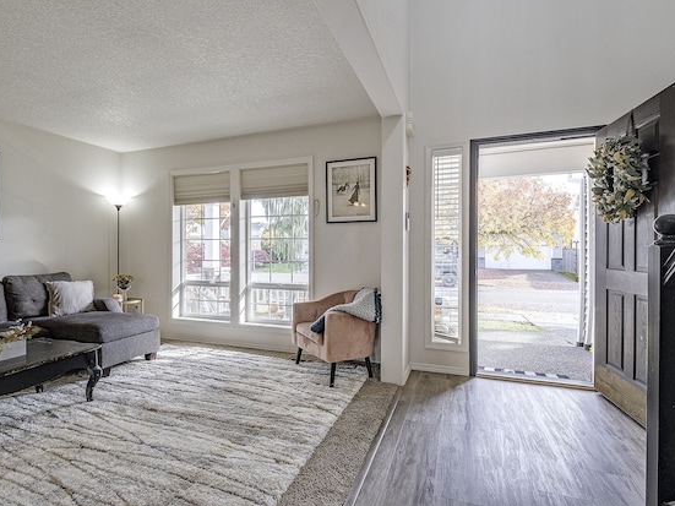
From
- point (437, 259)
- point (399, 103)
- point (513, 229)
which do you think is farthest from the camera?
point (513, 229)

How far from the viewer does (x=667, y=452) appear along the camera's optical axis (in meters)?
1.47

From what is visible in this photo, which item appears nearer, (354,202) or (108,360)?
(108,360)

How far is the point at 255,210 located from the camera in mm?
4672

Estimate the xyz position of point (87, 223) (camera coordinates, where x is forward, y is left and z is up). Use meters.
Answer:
(4.81, 3.08, 0.36)

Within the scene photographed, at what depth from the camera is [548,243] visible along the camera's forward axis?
22.7ft

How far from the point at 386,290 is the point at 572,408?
1.62 m

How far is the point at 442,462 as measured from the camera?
7.48ft

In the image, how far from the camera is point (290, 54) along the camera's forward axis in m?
2.84

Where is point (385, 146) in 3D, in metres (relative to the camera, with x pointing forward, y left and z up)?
(3.40, -0.40, 0.91)

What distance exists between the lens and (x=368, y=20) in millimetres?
2042

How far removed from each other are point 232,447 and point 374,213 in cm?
250

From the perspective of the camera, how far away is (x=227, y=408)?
9.38 feet

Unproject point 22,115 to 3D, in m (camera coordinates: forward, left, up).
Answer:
(3.86, 3.13, 1.36)

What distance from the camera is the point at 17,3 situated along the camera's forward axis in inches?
87.9

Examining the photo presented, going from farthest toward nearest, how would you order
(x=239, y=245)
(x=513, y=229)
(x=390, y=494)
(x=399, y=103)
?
(x=513, y=229) → (x=239, y=245) → (x=399, y=103) → (x=390, y=494)

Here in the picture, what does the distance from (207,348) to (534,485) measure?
3.43 metres

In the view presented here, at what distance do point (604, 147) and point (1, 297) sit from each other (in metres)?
5.28

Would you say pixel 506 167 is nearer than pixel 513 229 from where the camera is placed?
Yes

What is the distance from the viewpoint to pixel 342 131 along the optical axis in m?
4.19

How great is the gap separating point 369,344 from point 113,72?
3016 mm

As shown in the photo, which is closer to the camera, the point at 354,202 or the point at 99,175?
the point at 354,202

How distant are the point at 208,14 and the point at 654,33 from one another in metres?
3.30
